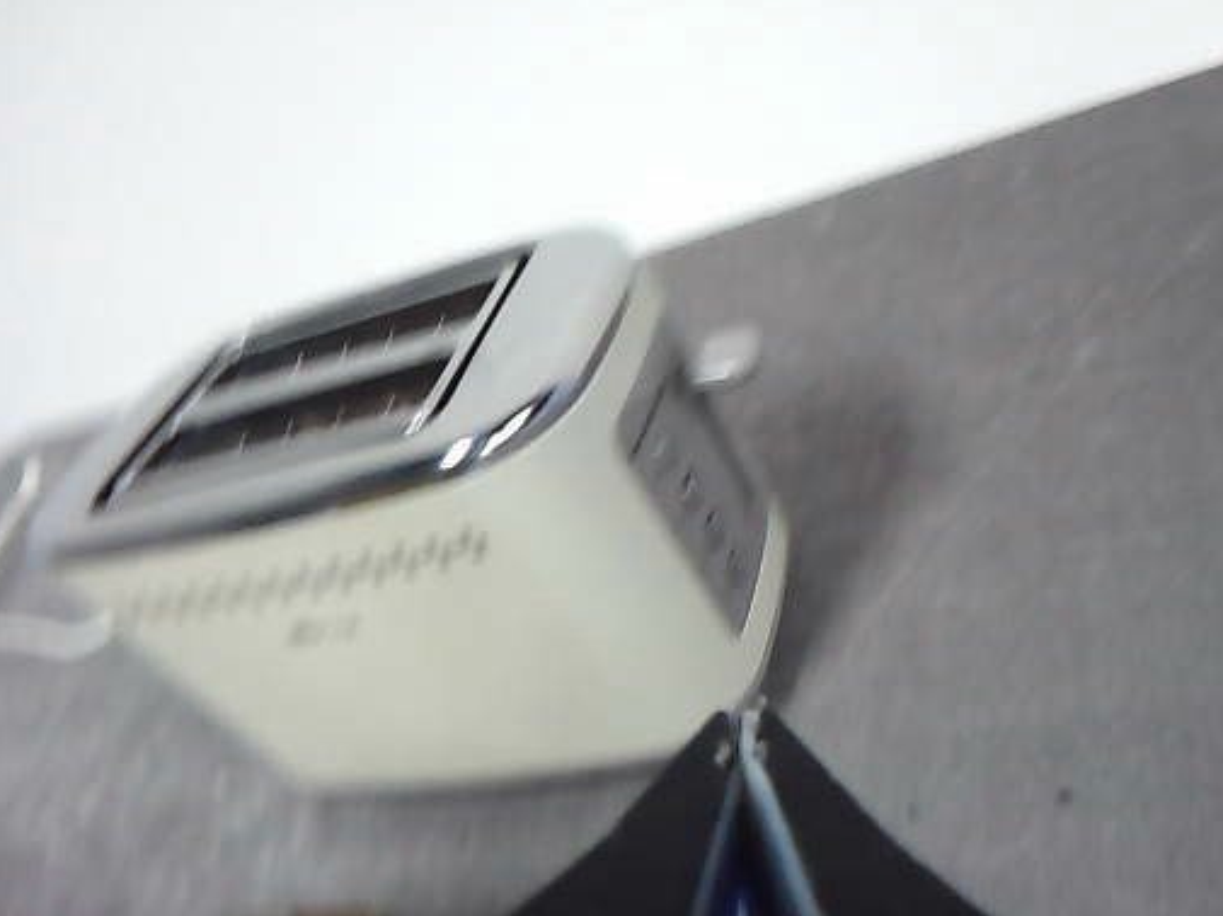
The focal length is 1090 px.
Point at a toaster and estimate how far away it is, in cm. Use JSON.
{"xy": [441, 529], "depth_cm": 34.9}
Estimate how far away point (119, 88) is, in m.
0.822
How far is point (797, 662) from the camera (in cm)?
46.5
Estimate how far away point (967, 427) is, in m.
0.534
